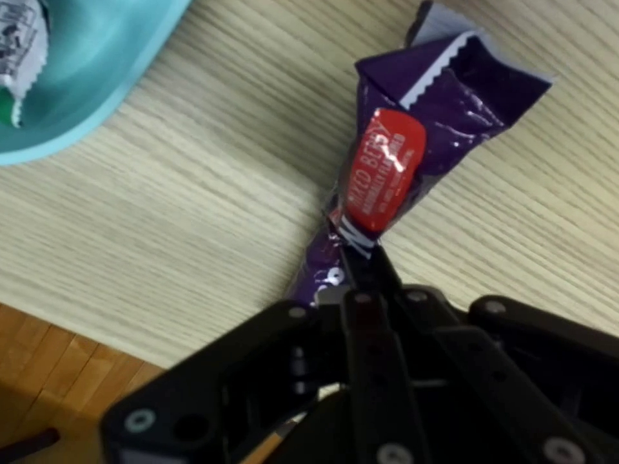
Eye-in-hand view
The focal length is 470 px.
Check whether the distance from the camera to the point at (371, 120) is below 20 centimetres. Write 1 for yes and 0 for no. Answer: 1
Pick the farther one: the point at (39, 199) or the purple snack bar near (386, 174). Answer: The point at (39, 199).
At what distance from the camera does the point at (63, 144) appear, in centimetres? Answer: 13.8 centimetres.
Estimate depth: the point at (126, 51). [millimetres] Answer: 146 millimetres.
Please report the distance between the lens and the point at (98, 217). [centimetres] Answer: 18.5 centimetres.
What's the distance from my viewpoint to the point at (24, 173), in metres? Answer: 0.173 metres.
